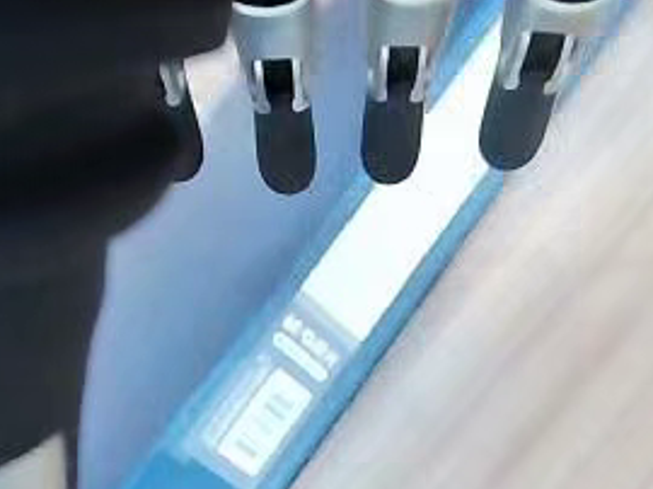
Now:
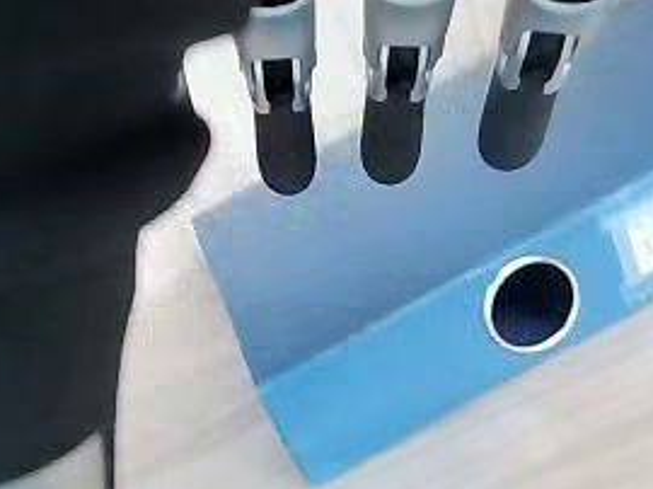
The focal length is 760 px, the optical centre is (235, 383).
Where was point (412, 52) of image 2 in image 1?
on the gripper
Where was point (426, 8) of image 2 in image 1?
on the gripper
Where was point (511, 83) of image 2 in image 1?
on the gripper
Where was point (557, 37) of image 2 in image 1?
on the gripper
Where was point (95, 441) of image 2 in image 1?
on the gripper
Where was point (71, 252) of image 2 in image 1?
on the gripper
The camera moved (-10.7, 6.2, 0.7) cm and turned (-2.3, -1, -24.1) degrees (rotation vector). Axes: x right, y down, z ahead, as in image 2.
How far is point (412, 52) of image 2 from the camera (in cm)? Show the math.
In image 1: it moves with the camera, so can't triangulate
Estimated depth ≈ 15.7 cm
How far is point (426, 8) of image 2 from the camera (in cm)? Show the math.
In image 1: it moves with the camera, so can't triangulate
Estimated depth ≈ 14.4 cm
